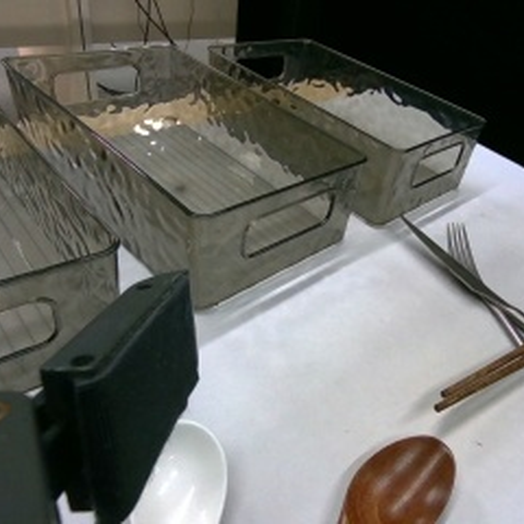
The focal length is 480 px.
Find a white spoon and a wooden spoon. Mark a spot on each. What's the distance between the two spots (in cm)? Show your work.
White spoon: at (184, 492), depth ≈ 22.0 cm
Wooden spoon: at (400, 490), depth ≈ 22.2 cm
Offset across the image ≈ 10.1 cm
Depth offset = 22.2 − 22.0 = 0.2 cm
Distance = √(offset across the image² + depth offset²) = √(10.1² + 0.2²) = 10.1 cm
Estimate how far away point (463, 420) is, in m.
0.282
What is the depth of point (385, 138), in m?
0.553
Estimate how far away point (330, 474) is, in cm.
24.1
